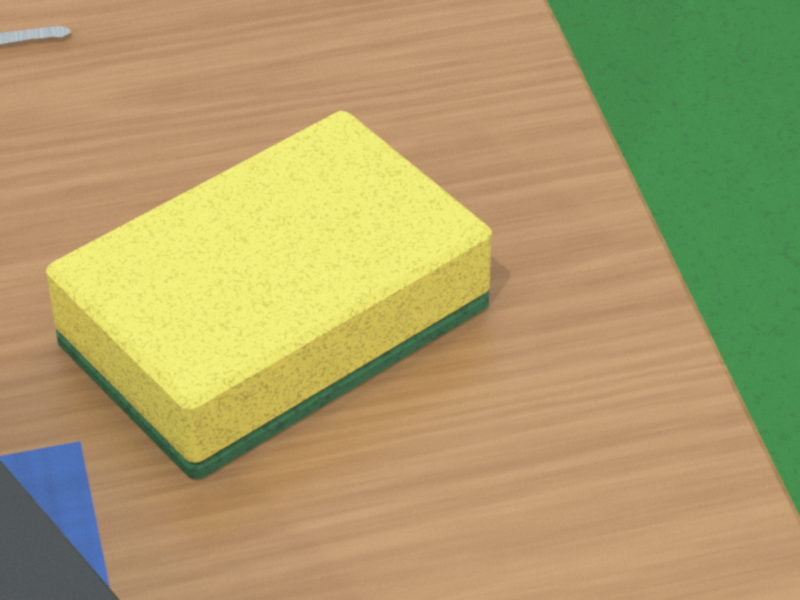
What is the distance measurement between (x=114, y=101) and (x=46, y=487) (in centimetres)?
15.8

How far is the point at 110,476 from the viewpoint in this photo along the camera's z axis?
0.617 metres

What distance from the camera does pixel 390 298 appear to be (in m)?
0.625

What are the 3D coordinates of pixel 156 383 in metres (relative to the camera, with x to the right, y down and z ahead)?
(-0.064, 0.022, 0.602)

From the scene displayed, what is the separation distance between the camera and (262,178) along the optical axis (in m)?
0.654

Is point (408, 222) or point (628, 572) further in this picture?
point (408, 222)

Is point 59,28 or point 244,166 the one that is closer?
point 244,166

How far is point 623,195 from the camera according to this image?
695 millimetres

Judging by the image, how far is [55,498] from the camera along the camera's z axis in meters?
0.611

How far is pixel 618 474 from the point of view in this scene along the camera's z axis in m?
0.618

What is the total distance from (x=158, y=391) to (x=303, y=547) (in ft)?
0.183

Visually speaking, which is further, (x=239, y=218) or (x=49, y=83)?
(x=49, y=83)

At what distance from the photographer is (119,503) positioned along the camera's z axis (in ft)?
2.004

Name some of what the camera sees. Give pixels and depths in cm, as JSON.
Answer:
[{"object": "sponge", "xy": [269, 291], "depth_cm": 62.2}]

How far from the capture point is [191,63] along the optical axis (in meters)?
0.738

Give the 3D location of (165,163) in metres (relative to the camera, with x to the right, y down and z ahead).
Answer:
(-0.072, -0.042, 0.705)
